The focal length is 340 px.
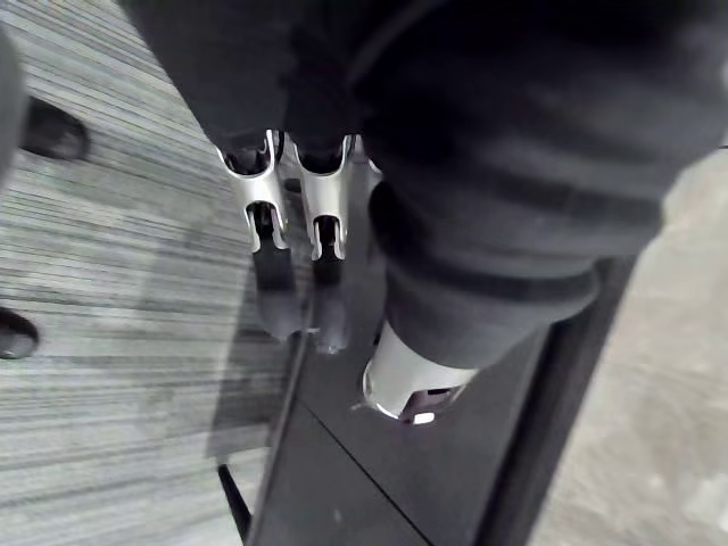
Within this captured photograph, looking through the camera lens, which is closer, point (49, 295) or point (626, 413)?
point (626, 413)

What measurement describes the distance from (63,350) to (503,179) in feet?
2.420

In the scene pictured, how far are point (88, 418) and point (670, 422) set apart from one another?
818mm

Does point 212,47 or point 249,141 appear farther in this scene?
point 249,141

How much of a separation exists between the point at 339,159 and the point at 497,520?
1.122 ft

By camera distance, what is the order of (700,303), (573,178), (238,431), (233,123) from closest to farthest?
1. (573,178)
2. (233,123)
3. (700,303)
4. (238,431)

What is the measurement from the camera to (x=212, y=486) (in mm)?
849

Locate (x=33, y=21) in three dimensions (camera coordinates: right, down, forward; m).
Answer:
(-0.424, -0.335, 0.429)

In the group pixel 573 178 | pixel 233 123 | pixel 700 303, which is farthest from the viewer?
pixel 700 303

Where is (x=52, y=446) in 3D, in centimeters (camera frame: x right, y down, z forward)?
(-54.7, 27.5, 60.3)

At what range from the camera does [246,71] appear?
0.218 ft

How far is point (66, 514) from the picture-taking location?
0.652m

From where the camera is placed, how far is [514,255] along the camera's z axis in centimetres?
7.2

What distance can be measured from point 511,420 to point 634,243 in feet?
0.917

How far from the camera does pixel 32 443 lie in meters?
0.581

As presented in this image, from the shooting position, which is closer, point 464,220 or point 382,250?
point 464,220

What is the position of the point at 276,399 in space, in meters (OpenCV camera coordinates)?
(-0.241, 0.292, 0.898)

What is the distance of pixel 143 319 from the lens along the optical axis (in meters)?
0.633

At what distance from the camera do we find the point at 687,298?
0.229 meters

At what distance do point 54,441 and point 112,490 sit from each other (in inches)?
6.65

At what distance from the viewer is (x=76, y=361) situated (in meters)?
0.587

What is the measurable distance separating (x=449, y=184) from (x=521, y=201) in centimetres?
1.4

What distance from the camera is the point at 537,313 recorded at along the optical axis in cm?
8.4
